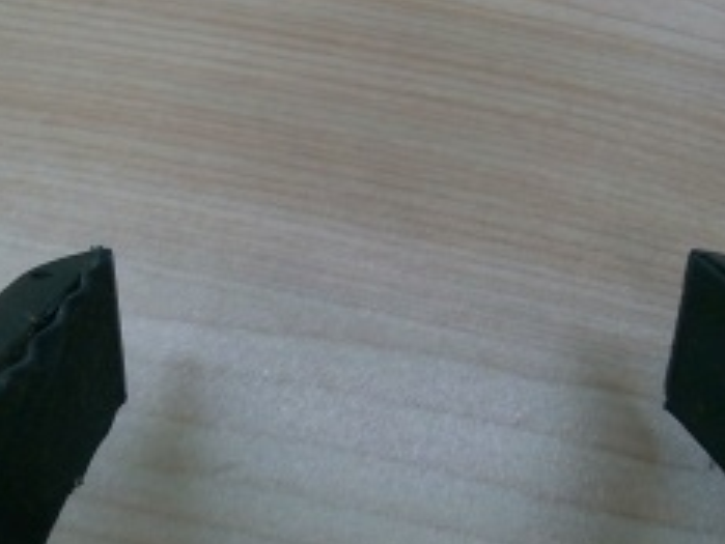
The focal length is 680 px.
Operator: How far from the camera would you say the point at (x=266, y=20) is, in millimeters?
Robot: 144 mm.
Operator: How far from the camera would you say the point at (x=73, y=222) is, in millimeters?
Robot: 124 mm.
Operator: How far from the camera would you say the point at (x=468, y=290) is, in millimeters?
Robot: 121 mm.
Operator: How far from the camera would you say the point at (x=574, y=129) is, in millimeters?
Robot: 133 mm.
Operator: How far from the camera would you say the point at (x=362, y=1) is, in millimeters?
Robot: 146 mm.
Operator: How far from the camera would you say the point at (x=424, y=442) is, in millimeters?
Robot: 110 mm.
